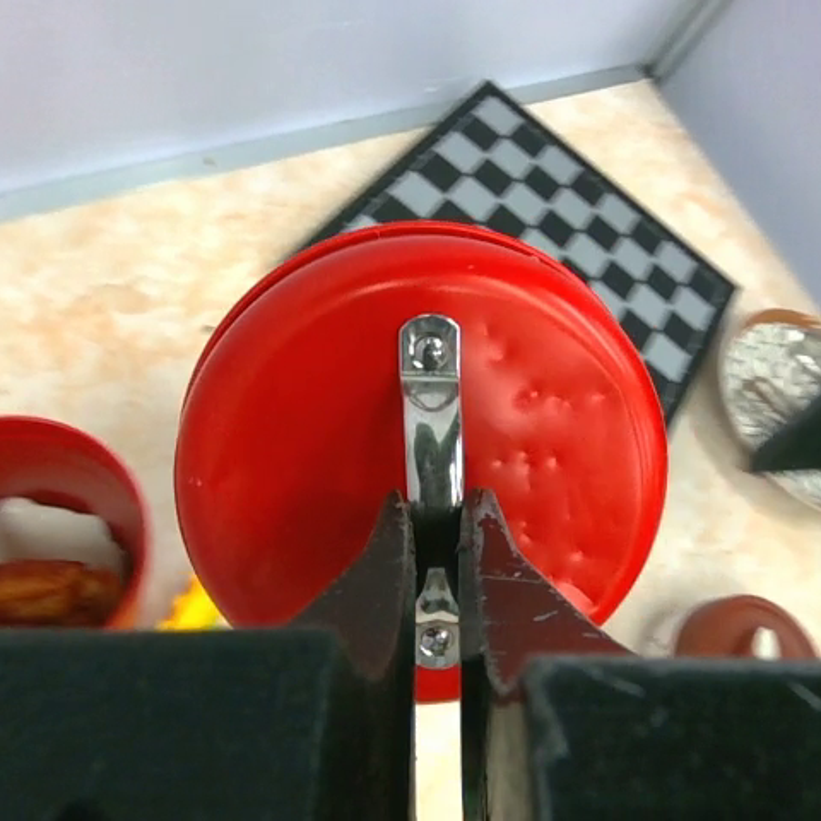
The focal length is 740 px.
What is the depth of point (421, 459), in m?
0.136
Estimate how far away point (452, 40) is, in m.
0.628
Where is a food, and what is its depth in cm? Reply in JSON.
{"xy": [28, 590], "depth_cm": 33.1}
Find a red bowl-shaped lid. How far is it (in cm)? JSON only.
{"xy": [291, 437], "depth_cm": 14.3}
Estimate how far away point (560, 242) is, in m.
0.646
